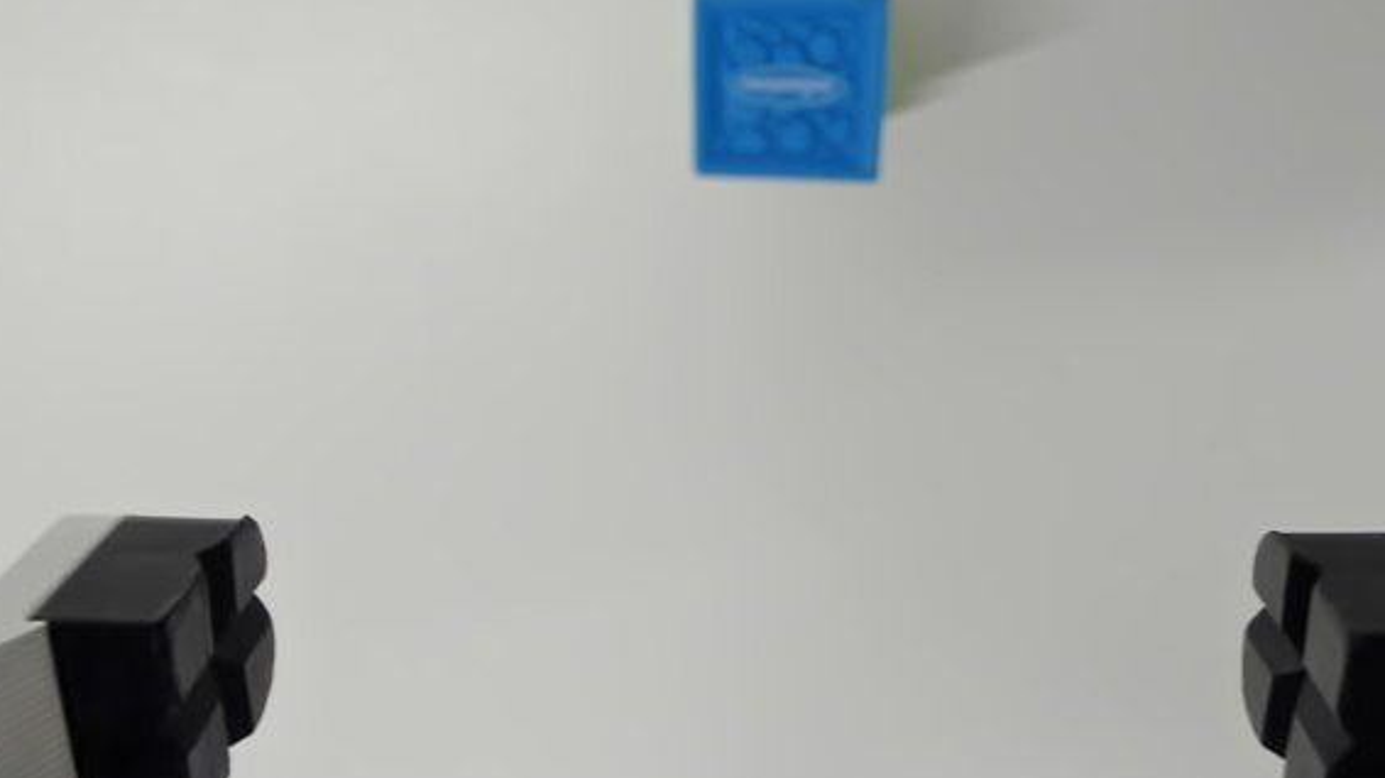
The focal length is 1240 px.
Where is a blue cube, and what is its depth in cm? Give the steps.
Position in the image: (791, 45)
Edges: (695, 72), (884, 78)
Span in the image = √((884 - 695)² + (78 - 72)²) = 189 px
Physical span ≈ 5.3 cm
Depth = focal length × physical span / span in the image = 1240 × 5.3 / 189 = 34.8 cm
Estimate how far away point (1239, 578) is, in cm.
50.6
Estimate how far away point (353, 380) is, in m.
0.485
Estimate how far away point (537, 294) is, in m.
0.474
